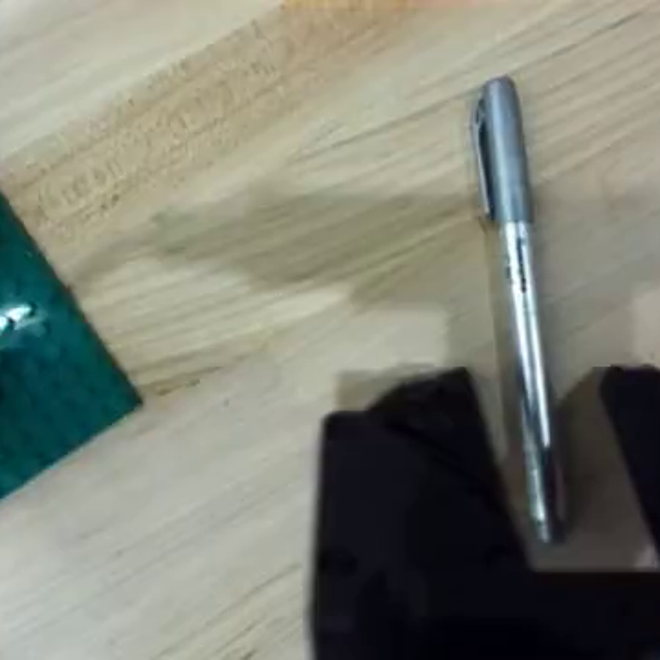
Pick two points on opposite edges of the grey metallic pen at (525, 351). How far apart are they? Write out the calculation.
Physical span ≈ 14.0 cm
Endpoints: (491, 81), (550, 541)
Apparent span = sqrt((550 - 491)^2 + (541 - 81)^2) = 464 px
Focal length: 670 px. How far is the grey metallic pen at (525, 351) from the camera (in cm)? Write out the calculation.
Depth = focal length * physical span / apparent span = 670 * 14.0 / 464 = 20.2 cm
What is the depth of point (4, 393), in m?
0.205
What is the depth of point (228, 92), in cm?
21.2
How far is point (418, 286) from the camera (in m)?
0.210
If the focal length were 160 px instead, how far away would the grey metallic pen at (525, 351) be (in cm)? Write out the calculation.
Depth = focal length * physical span / apparent span = 160 * 14.0 / 464 = 4.8 cm
